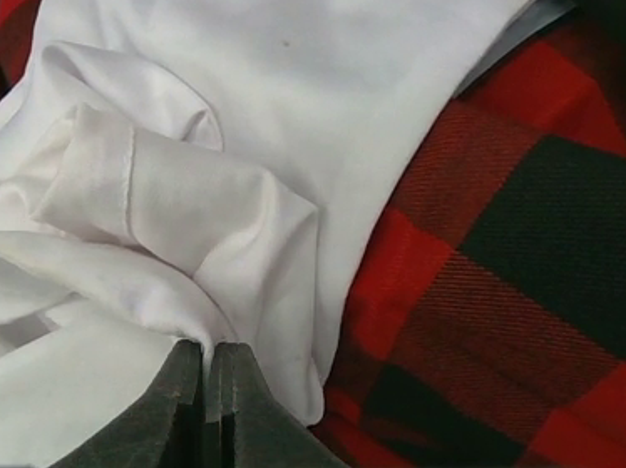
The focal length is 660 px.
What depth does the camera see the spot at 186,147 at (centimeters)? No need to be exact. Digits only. 16
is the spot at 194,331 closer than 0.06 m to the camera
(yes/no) no
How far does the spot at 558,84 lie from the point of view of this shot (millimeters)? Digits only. 155
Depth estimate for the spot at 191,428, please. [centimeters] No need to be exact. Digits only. 9
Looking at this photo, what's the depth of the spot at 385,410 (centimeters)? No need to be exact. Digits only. 17
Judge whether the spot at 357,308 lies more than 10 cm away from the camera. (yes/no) yes
